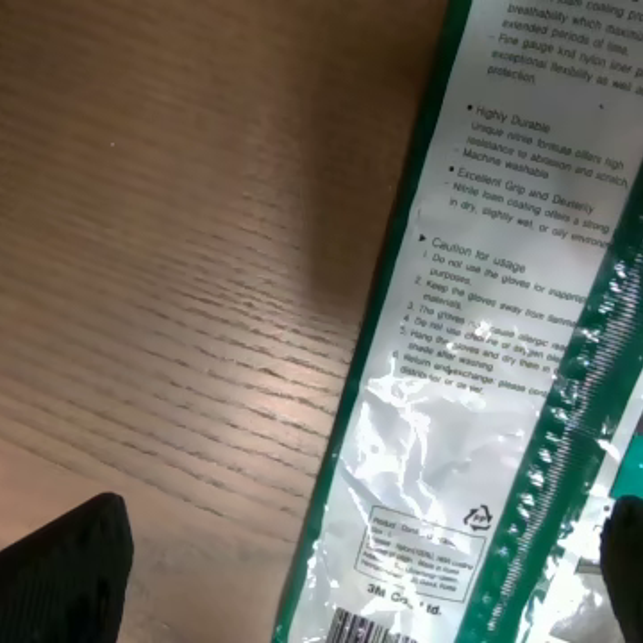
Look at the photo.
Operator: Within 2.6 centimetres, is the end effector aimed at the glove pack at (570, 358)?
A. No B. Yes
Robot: A
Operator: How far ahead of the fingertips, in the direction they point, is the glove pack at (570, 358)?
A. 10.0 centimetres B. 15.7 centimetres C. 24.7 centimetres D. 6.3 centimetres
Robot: D
